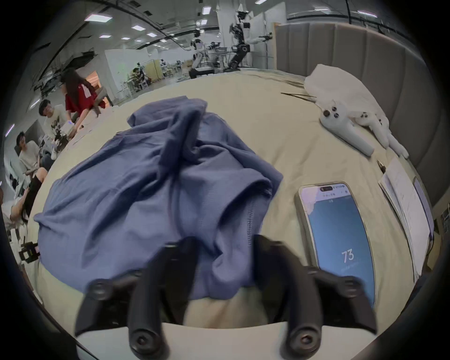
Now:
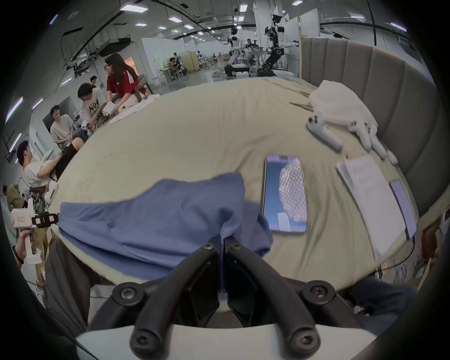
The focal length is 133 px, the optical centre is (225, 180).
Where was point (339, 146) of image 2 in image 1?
[371, 151]
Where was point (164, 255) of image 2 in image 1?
out of view
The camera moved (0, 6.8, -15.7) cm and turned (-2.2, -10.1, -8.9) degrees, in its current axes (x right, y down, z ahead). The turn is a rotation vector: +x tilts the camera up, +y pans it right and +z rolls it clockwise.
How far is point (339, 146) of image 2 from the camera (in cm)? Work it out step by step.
Same point in image 1: (371, 151)
Lens distortion: too large to triangulate
Estimated depth ≈ 24.0 cm
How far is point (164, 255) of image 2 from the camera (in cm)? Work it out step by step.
Same point in image 1: out of view, so can't triangulate
Estimated depth ≈ 14.6 cm
